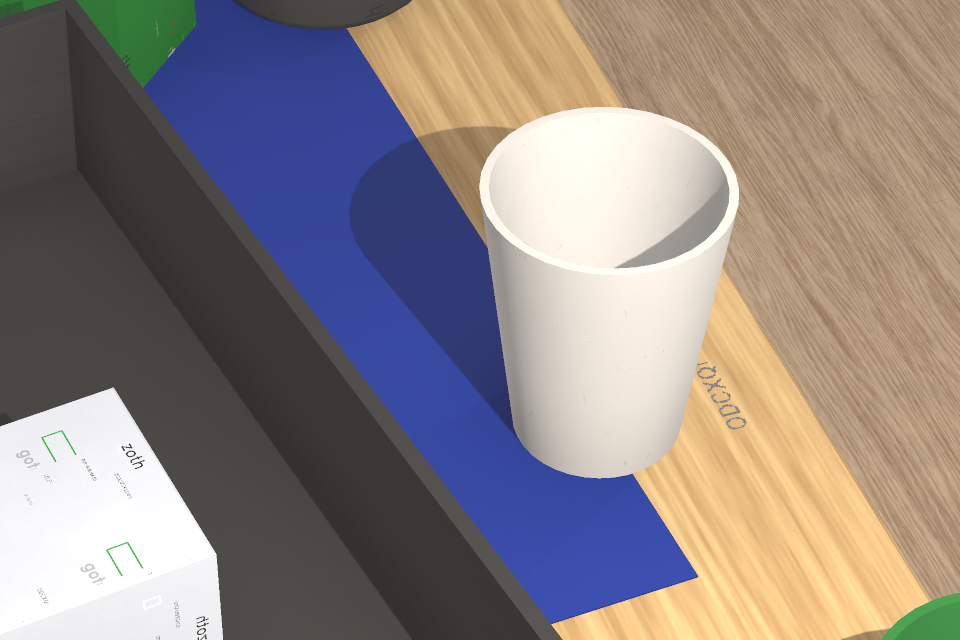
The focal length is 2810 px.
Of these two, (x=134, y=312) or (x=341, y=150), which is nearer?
(x=134, y=312)

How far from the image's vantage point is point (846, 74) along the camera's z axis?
7.458 ft

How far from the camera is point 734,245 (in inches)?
83.42

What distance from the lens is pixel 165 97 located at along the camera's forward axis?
1067 millimetres

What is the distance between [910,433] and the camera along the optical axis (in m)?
1.98

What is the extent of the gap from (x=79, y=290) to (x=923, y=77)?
1.39m

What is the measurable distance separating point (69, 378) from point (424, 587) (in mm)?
171

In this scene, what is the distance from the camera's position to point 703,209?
35.43 inches

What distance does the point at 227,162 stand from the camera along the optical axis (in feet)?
3.41

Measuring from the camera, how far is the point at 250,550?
35.20 inches

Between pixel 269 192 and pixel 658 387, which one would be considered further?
pixel 269 192

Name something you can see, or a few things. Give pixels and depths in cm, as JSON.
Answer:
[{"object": "cup", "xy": [596, 325], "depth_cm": 86.4}]

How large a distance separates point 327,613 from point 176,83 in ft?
0.91

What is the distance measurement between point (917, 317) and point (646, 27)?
394mm

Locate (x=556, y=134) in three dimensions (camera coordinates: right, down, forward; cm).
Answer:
(2.5, -6.0, 90.3)

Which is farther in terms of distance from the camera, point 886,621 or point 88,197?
point 88,197

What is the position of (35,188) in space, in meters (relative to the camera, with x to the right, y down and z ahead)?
(-0.162, -0.048, 1.023)

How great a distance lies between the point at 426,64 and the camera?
1085mm
